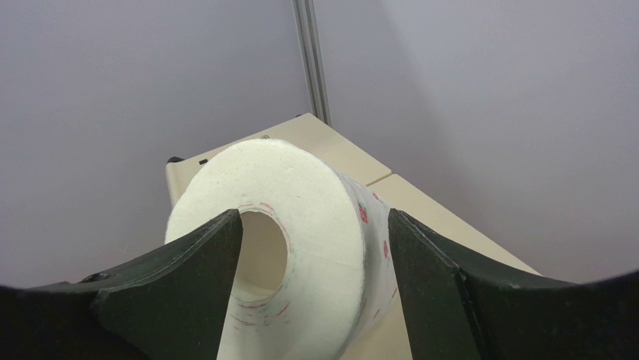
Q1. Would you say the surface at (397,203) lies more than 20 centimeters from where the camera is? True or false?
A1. True

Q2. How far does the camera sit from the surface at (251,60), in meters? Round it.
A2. 0.66

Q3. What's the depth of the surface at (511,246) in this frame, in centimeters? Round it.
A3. 54

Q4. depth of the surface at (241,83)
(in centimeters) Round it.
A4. 67

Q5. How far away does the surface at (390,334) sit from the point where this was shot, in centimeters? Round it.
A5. 22

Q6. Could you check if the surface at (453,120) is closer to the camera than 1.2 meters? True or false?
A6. True

